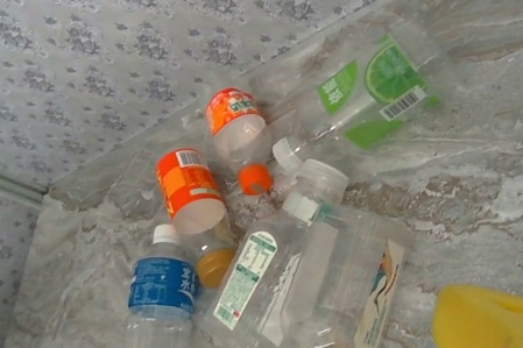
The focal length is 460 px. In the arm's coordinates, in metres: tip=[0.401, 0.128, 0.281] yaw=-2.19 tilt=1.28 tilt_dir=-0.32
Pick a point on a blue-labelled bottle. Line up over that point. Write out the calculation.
Blue-labelled bottle: at (161, 284)
Going straight down, the gripper lands: below the picture
Offset right in the picture: about -0.262 m
Offset up in the picture: about 0.146 m
Picture right, in the arm's axes = (cos(yaw), sin(yaw)) = (cos(-2.19), sin(-2.19)) = (-0.580, -0.814)
Picture up, in the arm's axes = (-sin(yaw), cos(yaw)) = (0.814, -0.580)
Move = offset right * picture right + offset up * picture up = -0.262 * (-0.580, -0.814) + 0.146 * (0.814, -0.580) = (0.271, 0.129) m
Target = tip + move = (0.401, 0.128) + (0.271, 0.129) = (0.672, 0.257) m
Distance to move = sqrt(0.271^2 + 0.129^2) = 0.300 m
Already lined up (within 0.02 m)? 0.300 >= 0.02, so no
